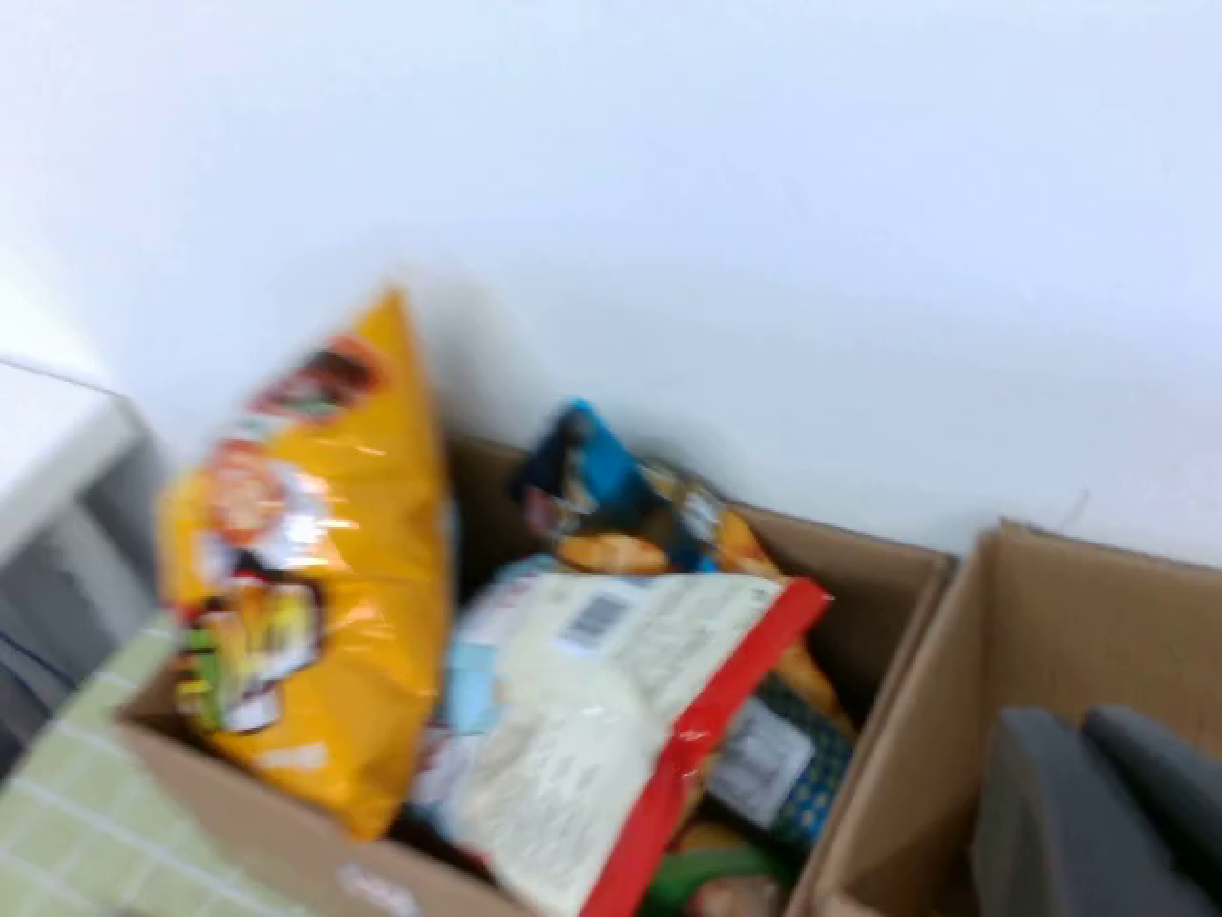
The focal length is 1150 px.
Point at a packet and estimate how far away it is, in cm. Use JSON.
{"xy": [302, 545], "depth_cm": 50.1}
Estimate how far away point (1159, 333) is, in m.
0.383
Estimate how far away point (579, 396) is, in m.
0.564
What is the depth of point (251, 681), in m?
0.507
